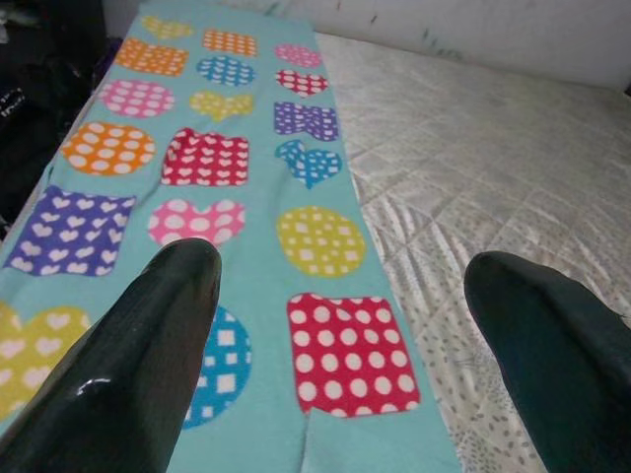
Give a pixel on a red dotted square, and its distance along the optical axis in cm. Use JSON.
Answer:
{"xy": [350, 350], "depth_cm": 44.8}

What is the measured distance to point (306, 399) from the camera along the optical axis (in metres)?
0.395

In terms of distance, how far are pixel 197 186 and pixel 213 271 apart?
0.526 m

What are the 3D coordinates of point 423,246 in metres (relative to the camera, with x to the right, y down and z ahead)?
(0.165, 0.022, 0.619)

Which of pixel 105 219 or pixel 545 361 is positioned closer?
pixel 545 361

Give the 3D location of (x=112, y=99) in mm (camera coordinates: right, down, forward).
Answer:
(-363, -237, 710)

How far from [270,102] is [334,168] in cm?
23.5

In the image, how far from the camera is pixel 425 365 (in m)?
0.462

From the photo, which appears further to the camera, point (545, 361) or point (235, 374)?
point (235, 374)

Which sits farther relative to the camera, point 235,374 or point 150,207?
point 150,207

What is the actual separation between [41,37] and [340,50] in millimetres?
747

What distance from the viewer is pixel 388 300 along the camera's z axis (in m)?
0.518

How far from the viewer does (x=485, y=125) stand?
1020 millimetres

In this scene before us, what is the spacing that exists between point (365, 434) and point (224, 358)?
158mm

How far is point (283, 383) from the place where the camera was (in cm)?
40.1

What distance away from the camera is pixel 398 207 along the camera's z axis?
0.680 metres

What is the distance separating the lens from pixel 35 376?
0.356 meters

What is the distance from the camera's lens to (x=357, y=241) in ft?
1.914
